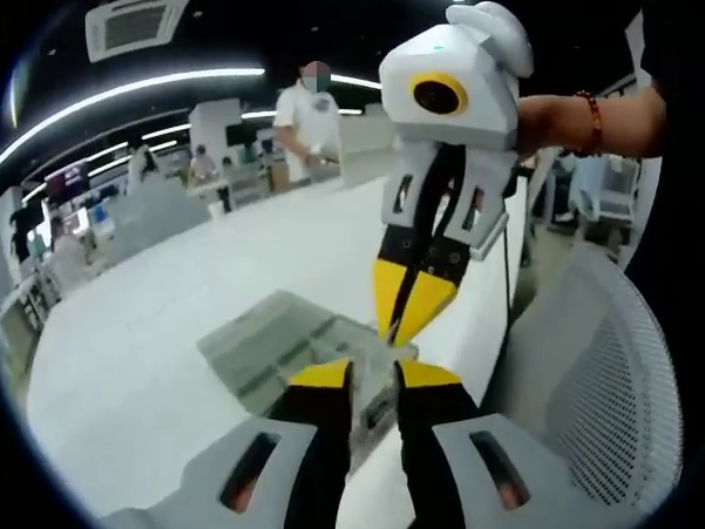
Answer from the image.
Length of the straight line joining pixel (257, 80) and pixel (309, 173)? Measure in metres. 3.97
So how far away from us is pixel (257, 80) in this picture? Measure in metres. 3.65
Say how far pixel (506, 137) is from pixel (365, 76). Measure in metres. 5.46
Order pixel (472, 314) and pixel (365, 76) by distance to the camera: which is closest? pixel (472, 314)
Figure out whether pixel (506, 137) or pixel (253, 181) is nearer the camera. pixel (506, 137)
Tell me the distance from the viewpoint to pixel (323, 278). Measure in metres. 0.49
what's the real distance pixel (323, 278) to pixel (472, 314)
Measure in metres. 0.28
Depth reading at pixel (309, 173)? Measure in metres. 1.56
